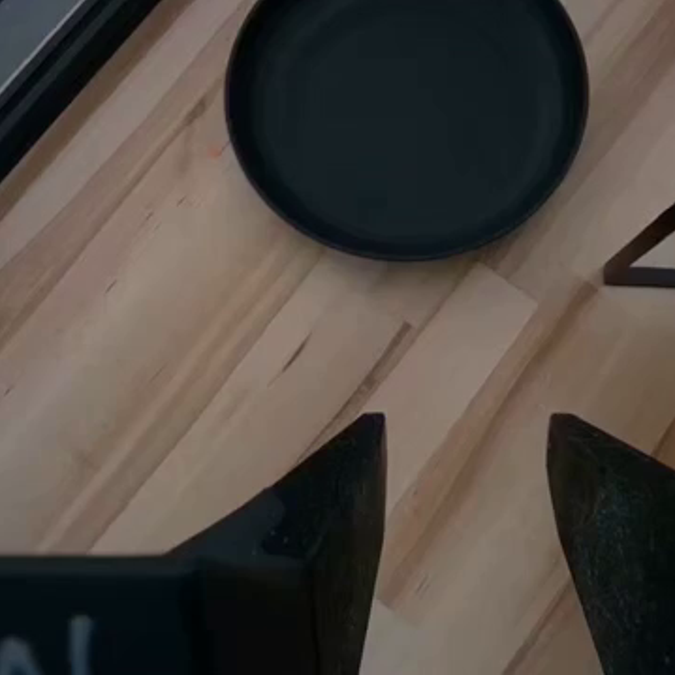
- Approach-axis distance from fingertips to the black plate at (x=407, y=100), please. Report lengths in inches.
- About 11.0 inches
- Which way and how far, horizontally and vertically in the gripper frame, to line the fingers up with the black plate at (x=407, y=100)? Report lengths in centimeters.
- 1.9 centimeters to the left and 6.7 centimeters up
